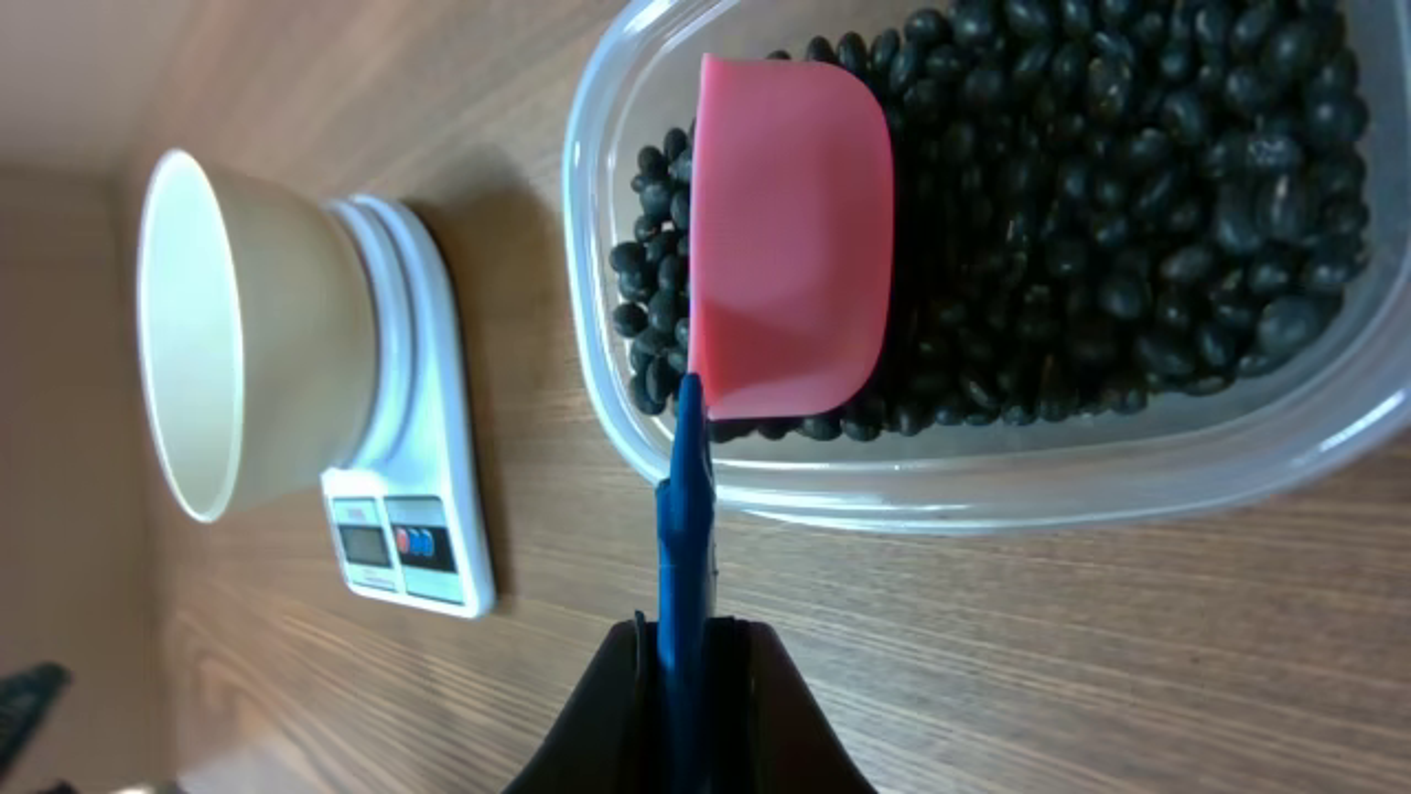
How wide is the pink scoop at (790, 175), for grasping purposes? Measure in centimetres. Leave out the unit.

3.7

